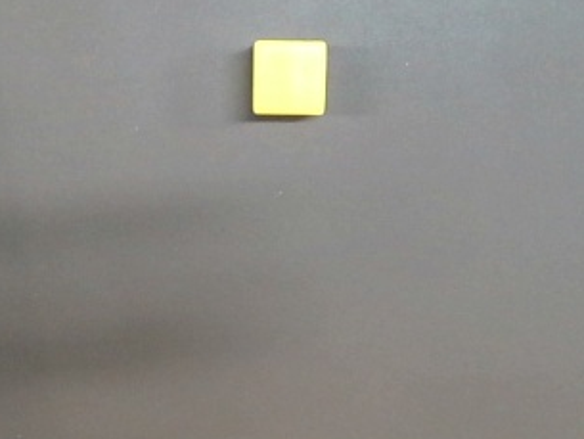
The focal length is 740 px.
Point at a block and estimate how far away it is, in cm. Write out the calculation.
Position in the image: (292, 79)
Opposite edges: (290, 39), (290, 117)
Apparent span = 117 - 39 = 78 px
Actual span: about 5.4 cm
Distance from the camera = focal length * actual span / apparent span = 740 * 5.4 / 78 = 51.2 cm
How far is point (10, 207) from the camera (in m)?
0.584
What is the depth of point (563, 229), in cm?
58.2
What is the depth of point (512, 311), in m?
0.598
